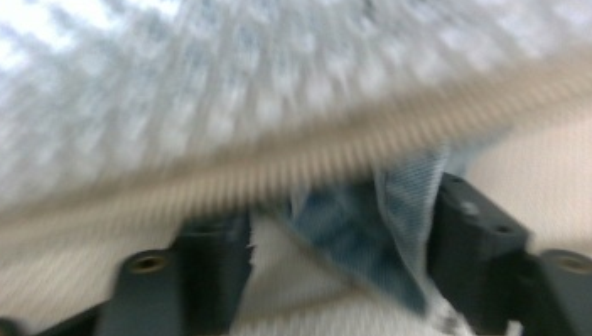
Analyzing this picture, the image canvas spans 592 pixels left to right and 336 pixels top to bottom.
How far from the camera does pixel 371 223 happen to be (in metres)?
0.13

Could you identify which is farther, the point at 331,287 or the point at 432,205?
the point at 331,287

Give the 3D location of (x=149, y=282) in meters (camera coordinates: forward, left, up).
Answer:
(0.065, 0.026, -0.020)

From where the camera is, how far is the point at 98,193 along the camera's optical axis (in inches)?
3.58

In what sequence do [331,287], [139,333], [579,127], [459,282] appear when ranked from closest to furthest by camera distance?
1. [139,333]
2. [459,282]
3. [331,287]
4. [579,127]

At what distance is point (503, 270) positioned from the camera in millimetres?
71

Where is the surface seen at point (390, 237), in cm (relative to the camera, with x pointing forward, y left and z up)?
(12.4, -3.2, -2.4)

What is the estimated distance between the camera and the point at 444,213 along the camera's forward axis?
0.283 ft

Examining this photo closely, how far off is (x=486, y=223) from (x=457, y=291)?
0.058ft

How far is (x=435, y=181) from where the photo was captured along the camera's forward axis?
96 millimetres

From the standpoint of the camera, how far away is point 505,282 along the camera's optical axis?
7.1cm

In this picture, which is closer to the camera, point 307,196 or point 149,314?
point 149,314

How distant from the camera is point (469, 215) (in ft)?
0.25

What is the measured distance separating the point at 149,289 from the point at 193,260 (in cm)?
1.3

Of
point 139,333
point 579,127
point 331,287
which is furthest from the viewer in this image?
point 579,127

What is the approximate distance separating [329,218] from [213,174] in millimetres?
60

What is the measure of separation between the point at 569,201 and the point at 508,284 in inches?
4.61

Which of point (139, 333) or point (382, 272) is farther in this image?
point (382, 272)

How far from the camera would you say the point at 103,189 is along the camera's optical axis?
9.1cm

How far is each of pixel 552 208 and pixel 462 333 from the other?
80 millimetres

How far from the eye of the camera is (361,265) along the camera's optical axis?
123 millimetres

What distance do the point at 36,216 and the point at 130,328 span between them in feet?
0.18

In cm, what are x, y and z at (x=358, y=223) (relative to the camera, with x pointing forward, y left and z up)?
(13.3, -2.3, -2.0)
